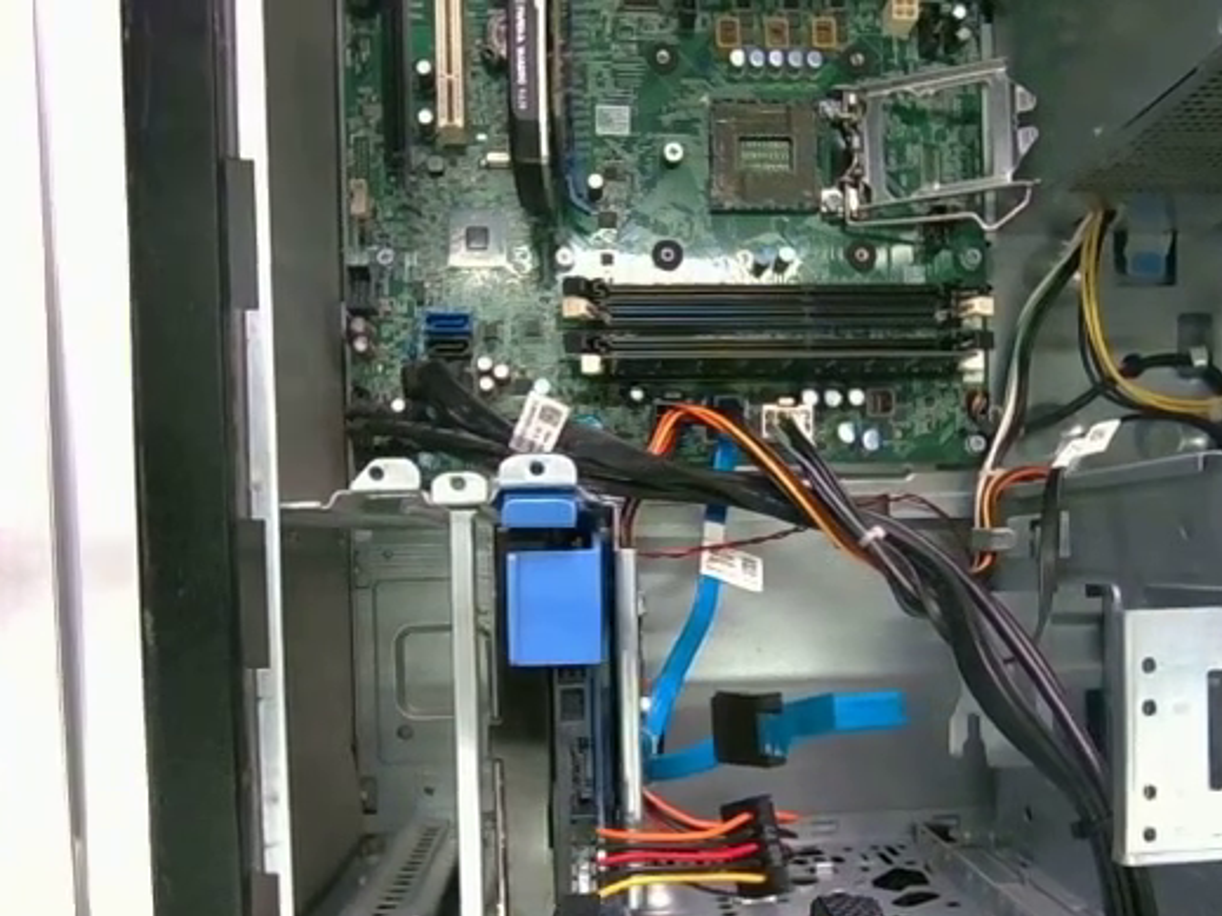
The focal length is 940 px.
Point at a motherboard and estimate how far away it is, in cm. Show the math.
Location: (622, 210)
Endpoints: (347, 233), (990, 233)
Span in pixels = 990 − 347 = 643 px
Real span ≈ 24.7 cm
Depth = focal length × real span ÷ span in pixels = 940 × 24.7 ÷ 643 = 36.1 cm
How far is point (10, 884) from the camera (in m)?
0.363
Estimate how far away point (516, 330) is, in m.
0.353
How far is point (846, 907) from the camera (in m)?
0.154
